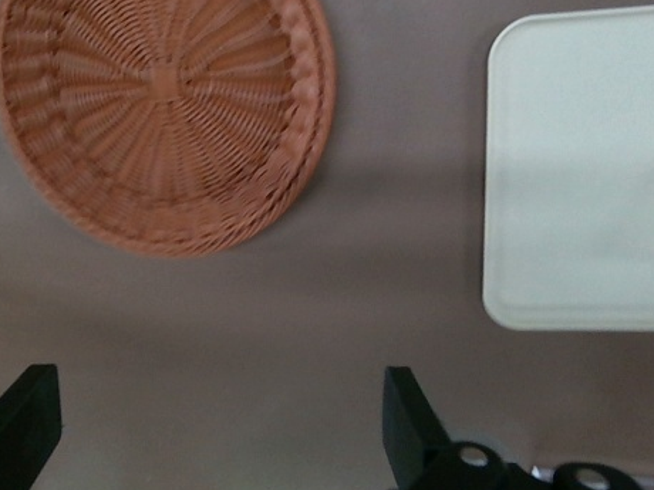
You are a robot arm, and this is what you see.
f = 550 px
**Question:** How far must I push the gripper forward so the fingertips line up with the basket at (162,70)? Report lengths in centimeters.
**Answer:** 33.9 cm along the approach axis.

**Question:** How far from the tips of my gripper is the tray at (582,175)? Report lengths in centimeters.
**Answer:** Something like 40.3 cm.

**Question:** Identify whether the basket at (162,70) is left or right of the gripper in the image.
**Answer:** Hmm, left.

**Question:** Does the hand have to go higher or lower in its camera image to point at the basket at (162,70)?
**Answer:** It's up.

